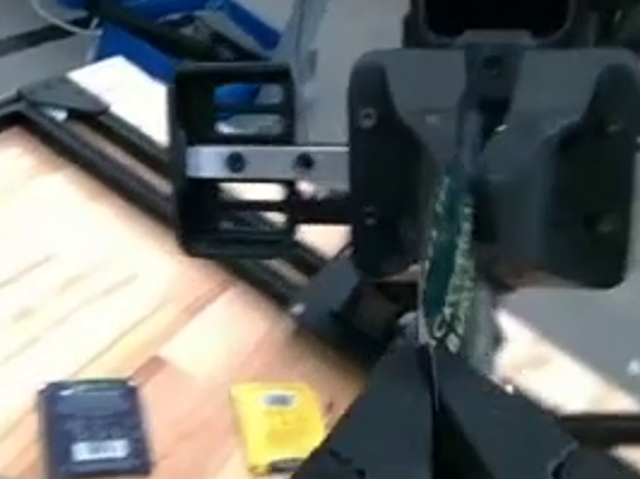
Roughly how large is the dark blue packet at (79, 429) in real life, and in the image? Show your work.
Real size ≈ 6.3 cm
Endpoints: (41, 433), (142, 424)
Size in the image = sqrt((142 - 41)^2 + (433 - 424)^2) = 101 px
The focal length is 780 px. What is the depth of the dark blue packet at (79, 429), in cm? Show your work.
Depth = focal length * real size / size in the image = 780 * 6.3 / 101 = 48.7 cm
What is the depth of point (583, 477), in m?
0.068
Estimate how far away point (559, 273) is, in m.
0.185
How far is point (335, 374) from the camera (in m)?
0.640
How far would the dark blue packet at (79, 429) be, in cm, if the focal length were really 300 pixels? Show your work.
Depth = focal length * real size / size in the image = 300 * 6.3 / 101 = 18.7 cm
